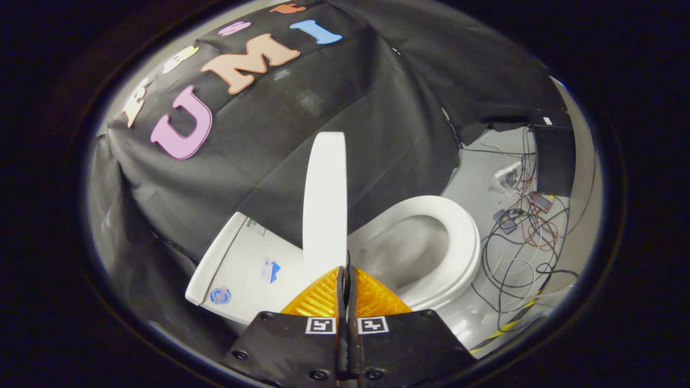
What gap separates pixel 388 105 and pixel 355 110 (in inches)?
7.75

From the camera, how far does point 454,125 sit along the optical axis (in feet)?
3.292

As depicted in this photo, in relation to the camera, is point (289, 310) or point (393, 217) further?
point (393, 217)

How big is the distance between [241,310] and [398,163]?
92.3 centimetres

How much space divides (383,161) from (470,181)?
562 millimetres

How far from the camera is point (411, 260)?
1.622 ft

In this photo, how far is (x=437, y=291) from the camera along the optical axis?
10.27 inches

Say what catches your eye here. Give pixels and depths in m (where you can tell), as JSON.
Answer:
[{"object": "tank", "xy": [245, 267], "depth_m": 0.355}, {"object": "toilet seat", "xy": [463, 243], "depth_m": 0.288}, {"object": "toilet lid", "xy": [324, 201]}]

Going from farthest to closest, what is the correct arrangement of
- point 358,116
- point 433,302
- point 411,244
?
point 358,116, point 411,244, point 433,302

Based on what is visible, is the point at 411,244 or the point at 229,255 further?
the point at 411,244

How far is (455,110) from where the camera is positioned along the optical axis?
3.029 ft

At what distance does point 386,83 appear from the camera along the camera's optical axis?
0.731 metres

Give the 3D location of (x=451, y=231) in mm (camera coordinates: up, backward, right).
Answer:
(-76, -329, 219)

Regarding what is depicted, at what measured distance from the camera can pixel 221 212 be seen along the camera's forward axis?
609 mm

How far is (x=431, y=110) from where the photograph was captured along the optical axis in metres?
0.841

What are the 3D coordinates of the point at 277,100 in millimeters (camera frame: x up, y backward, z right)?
(478, -574, -298)

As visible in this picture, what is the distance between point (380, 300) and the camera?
0.288 ft

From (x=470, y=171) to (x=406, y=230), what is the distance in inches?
31.09
